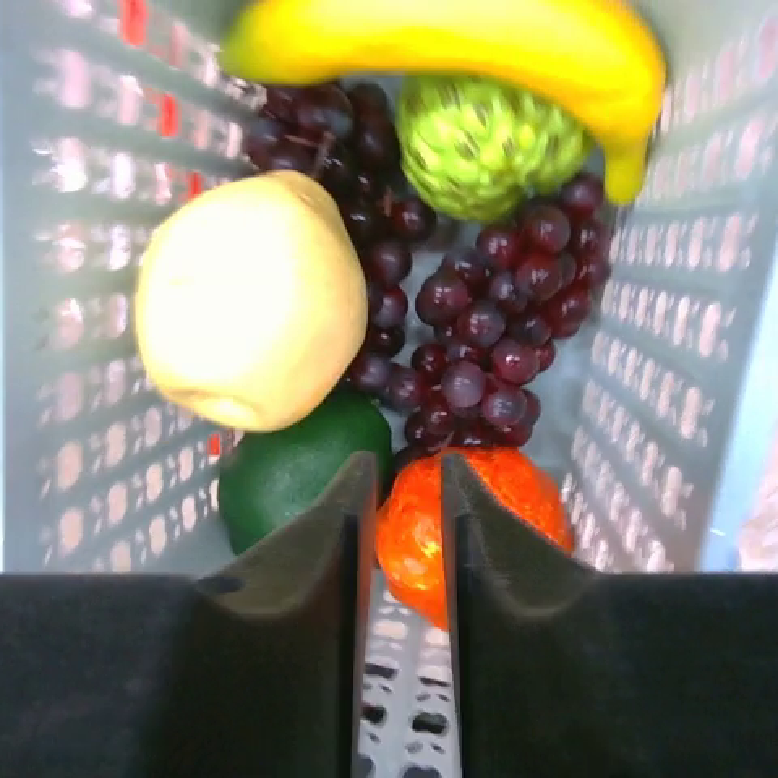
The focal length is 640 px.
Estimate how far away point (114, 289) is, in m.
0.197
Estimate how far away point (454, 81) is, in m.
0.214
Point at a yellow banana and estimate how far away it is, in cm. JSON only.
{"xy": [587, 55], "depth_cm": 18.5}
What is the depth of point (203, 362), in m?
0.187
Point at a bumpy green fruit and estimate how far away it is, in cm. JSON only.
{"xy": [483, 141], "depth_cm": 21.6}
